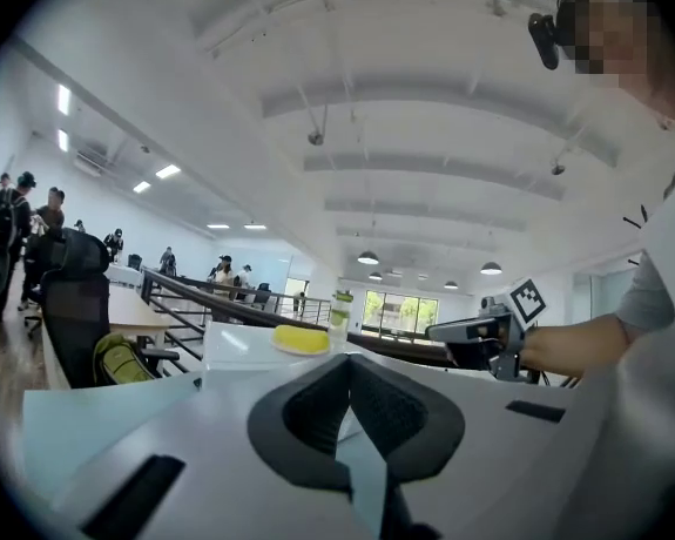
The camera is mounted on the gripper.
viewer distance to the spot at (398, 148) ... 104.9 inches
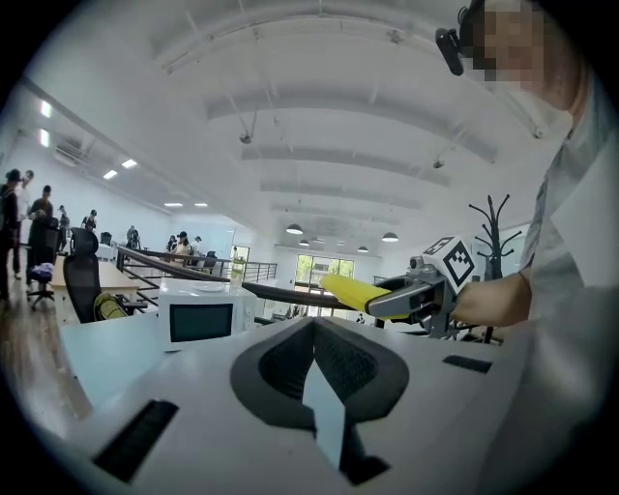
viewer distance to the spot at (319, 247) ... 263.5 inches
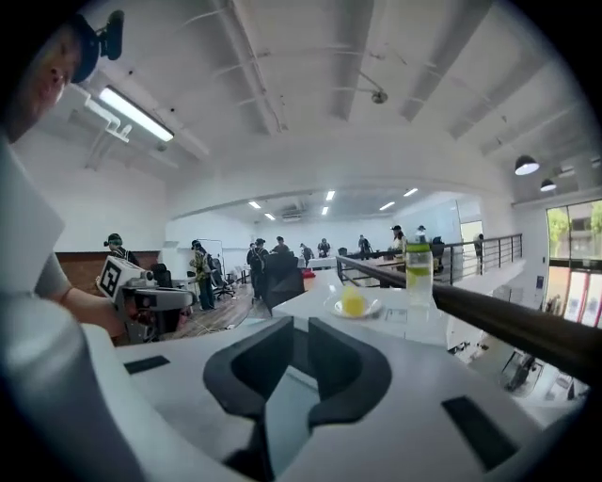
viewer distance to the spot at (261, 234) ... 227.8 inches
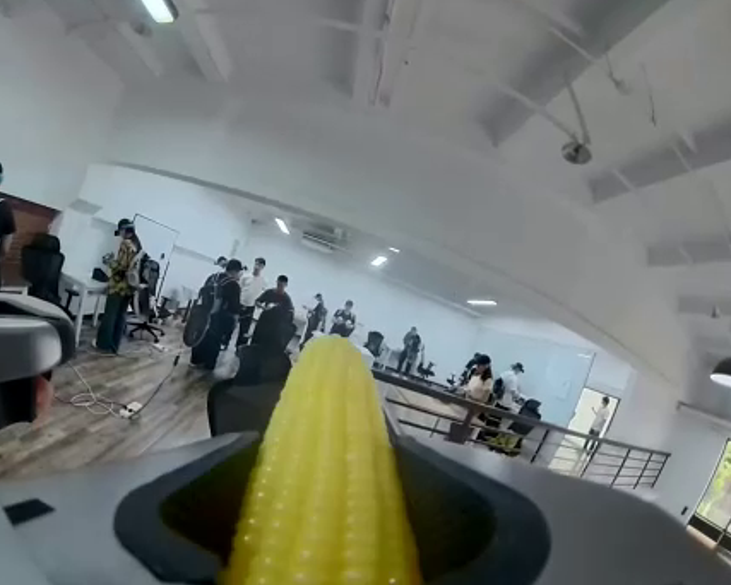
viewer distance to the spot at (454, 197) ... 92.6 inches
